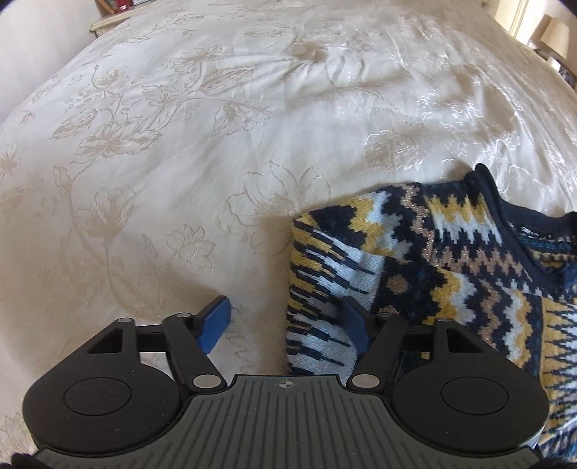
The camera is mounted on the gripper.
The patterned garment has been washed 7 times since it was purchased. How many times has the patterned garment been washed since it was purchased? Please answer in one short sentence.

The patterned garment has been washed 7 times since it was purchased.

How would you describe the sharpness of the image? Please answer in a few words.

Reasonably sharp overall.

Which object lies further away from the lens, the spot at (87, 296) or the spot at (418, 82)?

spot at (418, 82)

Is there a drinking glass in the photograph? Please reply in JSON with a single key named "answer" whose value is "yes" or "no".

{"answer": "no"}

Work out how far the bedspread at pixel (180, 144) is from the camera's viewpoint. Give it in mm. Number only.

186

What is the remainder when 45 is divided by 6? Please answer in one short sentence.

The remainder when 45 is divided by 6 is 3.

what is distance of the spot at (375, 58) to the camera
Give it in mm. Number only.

280

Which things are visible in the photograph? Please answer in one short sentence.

The photograph shows a patterned garment on a pale, floral-embossed fabric surface, with black gripper fingers in the foreground.

